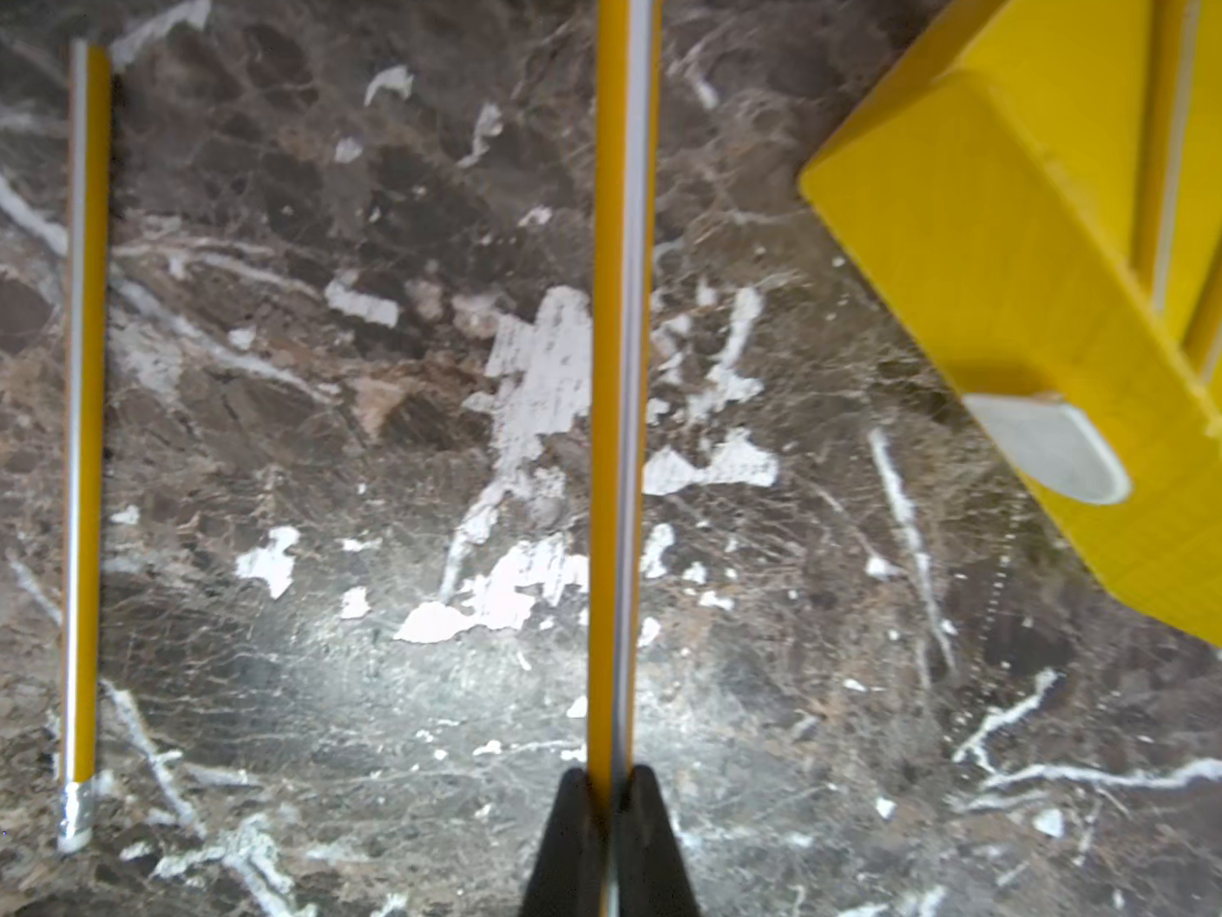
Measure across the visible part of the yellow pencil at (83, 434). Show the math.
Actual span: about 18.9 cm
Edge pixels: (74, 850), (92, 45)
Apparent span = sqrt((92 - 74)^2 + (850 - 45)^2) = 805 px
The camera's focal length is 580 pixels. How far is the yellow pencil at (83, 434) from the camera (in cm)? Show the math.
Distance from the camera = focal length * actual span / apparent span = 580 * 18.9 / 805 = 13.6 cm
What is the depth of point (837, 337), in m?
0.175
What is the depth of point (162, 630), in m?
0.157
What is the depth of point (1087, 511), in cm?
17.7
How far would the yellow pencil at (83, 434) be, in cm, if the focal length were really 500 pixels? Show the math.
Distance from the camera = focal length * actual span / apparent span = 500 * 18.9 / 805 = 11.7 cm
